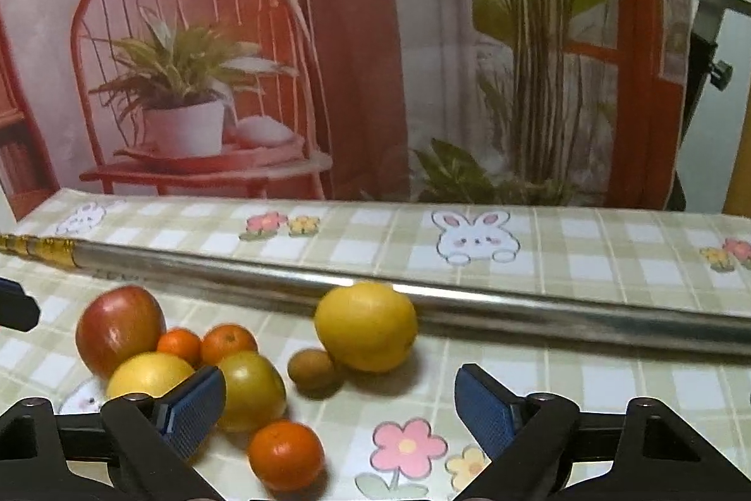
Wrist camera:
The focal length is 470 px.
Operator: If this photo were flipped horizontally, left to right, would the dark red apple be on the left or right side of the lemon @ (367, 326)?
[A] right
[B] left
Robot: [A]
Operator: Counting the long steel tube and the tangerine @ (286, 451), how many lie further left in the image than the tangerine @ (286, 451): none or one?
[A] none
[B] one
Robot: [A]
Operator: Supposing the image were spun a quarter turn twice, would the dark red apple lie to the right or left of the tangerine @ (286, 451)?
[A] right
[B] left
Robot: [A]
